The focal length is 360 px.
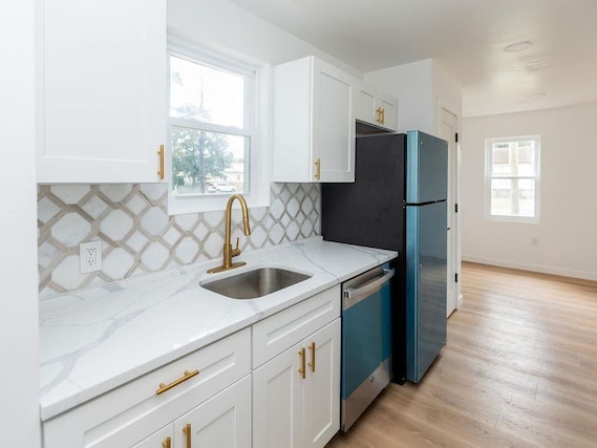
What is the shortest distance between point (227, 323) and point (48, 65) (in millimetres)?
916

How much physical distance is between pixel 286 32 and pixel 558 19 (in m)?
1.69

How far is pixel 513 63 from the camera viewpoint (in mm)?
3134

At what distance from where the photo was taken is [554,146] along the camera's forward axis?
5.14 m

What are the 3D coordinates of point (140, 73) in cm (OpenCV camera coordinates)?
(-54, -51, 122)

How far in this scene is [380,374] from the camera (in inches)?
86.4

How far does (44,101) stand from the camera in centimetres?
100

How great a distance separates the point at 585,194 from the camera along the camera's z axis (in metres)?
4.98

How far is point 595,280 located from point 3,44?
633 cm

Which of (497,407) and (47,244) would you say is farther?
(497,407)

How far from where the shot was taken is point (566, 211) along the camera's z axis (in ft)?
16.9

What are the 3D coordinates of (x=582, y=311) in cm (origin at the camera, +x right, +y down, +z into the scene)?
(294, 90, 386)

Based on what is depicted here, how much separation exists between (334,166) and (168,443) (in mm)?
1707

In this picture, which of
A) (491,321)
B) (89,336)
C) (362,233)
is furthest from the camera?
(491,321)

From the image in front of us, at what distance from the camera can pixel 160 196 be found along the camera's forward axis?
1688 mm

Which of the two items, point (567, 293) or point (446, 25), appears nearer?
point (446, 25)

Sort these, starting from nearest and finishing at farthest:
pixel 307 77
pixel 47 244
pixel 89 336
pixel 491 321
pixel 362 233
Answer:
pixel 89 336
pixel 47 244
pixel 307 77
pixel 362 233
pixel 491 321

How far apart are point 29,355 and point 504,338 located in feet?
11.3

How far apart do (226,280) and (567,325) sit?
3.37 m

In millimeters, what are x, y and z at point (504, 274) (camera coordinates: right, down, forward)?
(2918, 717, 5265)

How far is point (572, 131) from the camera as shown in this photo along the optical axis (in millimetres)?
5003

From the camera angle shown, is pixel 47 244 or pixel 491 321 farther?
pixel 491 321

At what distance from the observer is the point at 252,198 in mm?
2279
